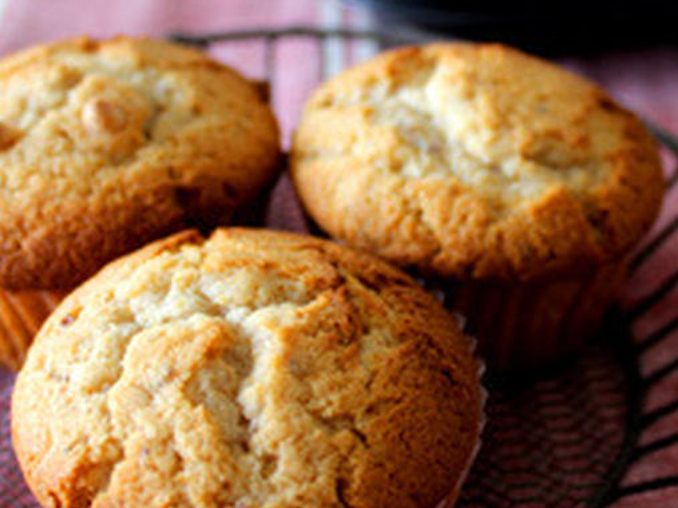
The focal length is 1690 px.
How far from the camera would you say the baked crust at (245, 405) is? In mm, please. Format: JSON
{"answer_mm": 271}
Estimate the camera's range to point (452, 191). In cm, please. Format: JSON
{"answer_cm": 31.5}
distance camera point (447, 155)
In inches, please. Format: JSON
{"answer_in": 12.8}
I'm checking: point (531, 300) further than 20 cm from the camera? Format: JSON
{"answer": true}
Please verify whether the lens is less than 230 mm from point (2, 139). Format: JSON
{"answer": false}
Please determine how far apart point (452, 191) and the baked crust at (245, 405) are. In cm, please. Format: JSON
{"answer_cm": 6.6}
